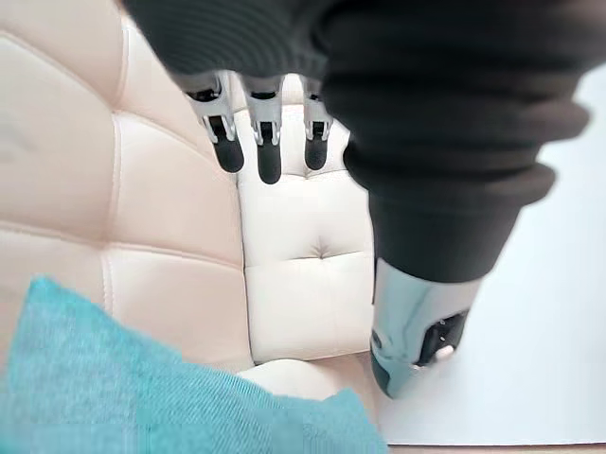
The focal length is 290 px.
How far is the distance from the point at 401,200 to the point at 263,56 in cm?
4.4

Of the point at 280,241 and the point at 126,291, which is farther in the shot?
the point at 280,241

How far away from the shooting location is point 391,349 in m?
0.121

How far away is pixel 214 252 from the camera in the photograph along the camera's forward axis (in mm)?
524

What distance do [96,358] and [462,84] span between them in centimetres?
9.9

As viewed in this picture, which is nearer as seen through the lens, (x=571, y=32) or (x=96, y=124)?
(x=571, y=32)

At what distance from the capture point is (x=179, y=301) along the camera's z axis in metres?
0.414

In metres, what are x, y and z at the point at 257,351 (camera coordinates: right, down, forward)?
(-0.102, 0.227, 0.556)

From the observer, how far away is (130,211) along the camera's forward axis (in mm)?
371

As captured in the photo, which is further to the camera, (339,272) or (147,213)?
(339,272)

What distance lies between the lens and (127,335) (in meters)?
0.080

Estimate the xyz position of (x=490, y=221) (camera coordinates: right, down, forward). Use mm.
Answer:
(40, -3, 63)

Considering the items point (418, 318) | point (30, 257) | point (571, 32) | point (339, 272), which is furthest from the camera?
point (339, 272)

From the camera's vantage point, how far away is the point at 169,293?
0.401 metres

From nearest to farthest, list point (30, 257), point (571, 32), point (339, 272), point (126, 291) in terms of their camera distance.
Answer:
point (571, 32)
point (30, 257)
point (126, 291)
point (339, 272)

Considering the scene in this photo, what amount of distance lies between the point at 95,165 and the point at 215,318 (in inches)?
11.10

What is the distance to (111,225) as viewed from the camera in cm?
34.3

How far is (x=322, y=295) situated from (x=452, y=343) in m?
0.491

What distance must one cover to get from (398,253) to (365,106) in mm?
40

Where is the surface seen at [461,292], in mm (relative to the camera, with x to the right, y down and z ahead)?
(46, 18, 87)

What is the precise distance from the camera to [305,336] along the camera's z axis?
566 mm

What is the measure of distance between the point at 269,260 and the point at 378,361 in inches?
19.20

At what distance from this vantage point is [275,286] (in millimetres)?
592
